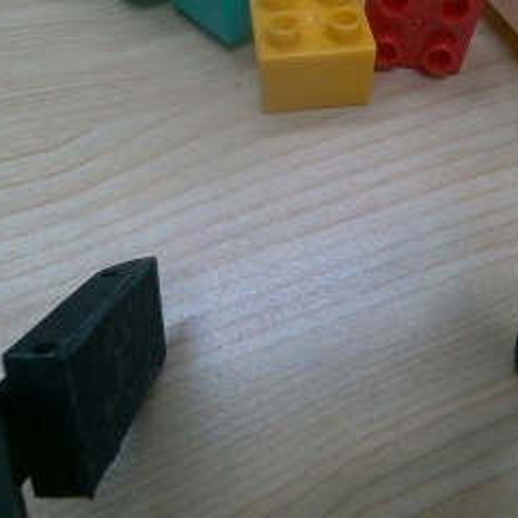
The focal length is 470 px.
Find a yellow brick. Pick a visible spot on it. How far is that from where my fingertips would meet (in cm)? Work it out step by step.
Where the fingertips would meet: pixel (336, 290), depth ~ 11.4 cm
Yellow brick: pixel (314, 35), depth ~ 12.4 cm
Ahead = object depth - fingertip depth = 12.4 - 11.4 = 1.0 cm
Right of the fingertips ~ -0.5 cm
Down from the fingertips ~ -6.7 cm
Distance = sqrt(ahead**2 + right**2 + down**2) = sqrt(1.0**2 + (-0.5)**2 + (-6.7)**2) = 6.8 cm
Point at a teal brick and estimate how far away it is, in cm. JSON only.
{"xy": [229, 26], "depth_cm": 14.3}
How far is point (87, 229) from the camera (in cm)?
11.8
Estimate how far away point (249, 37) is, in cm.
15.3
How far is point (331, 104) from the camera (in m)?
0.137
